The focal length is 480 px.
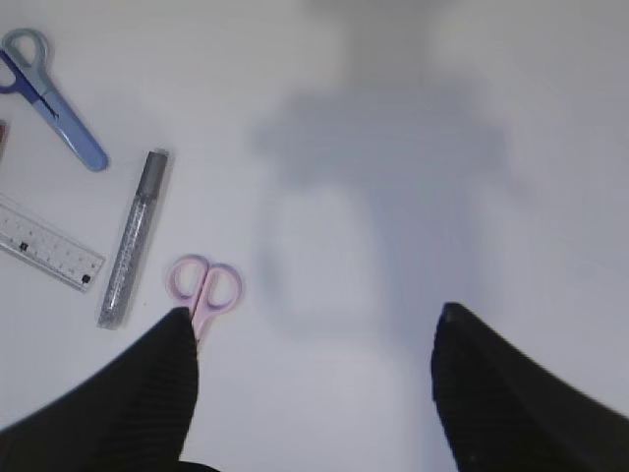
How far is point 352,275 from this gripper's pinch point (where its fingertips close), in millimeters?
216

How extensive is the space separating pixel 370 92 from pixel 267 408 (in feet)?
0.759

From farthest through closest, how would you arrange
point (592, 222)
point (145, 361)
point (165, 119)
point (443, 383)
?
point (165, 119), point (592, 222), point (443, 383), point (145, 361)

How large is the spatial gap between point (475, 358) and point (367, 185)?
9.70 inches

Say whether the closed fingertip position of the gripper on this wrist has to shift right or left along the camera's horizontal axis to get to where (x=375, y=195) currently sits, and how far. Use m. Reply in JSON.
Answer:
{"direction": "right", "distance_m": 0.042}

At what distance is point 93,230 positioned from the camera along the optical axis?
1.158 feet

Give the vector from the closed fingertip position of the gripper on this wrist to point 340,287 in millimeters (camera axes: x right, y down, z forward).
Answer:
(18, 23, 214)

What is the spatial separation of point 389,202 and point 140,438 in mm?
266

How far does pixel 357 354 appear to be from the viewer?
334 mm

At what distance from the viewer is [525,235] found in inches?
12.74

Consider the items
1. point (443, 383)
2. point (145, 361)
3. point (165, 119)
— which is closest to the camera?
point (145, 361)

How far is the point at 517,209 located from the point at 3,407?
39.4 cm

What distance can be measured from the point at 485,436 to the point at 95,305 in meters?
0.325

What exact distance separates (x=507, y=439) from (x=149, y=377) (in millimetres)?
63

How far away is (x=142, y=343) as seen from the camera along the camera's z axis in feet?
0.319

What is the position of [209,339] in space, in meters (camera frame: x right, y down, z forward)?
(-0.076, 0.087, 0.344)

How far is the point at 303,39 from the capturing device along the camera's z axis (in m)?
0.340

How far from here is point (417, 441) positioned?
329 mm

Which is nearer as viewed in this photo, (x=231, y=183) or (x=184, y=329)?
(x=184, y=329)

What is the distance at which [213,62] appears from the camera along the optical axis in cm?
34.6

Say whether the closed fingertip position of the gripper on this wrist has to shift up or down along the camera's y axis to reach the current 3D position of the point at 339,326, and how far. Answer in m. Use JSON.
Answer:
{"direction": "down", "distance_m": 0.051}

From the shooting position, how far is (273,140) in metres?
0.341

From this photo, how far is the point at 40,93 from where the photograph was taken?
0.351 meters

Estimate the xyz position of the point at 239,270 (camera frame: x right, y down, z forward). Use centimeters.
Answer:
(-5.5, 3.8, 34.3)

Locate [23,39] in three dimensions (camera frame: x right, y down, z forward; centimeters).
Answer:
(-21.7, -13.1, 35.9)

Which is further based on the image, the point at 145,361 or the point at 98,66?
the point at 98,66

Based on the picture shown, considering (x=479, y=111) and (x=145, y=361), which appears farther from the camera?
(x=479, y=111)
